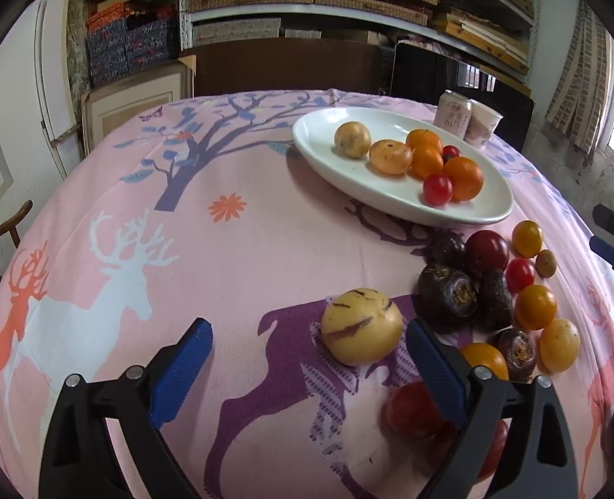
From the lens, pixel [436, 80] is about 188 centimetres away.
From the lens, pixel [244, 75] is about 86 centimetres away.
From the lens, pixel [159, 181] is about 22 centimetres away.
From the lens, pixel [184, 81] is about 79 centimetres away.
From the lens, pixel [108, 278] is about 14 centimetres away.
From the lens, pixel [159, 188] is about 22 centimetres away.
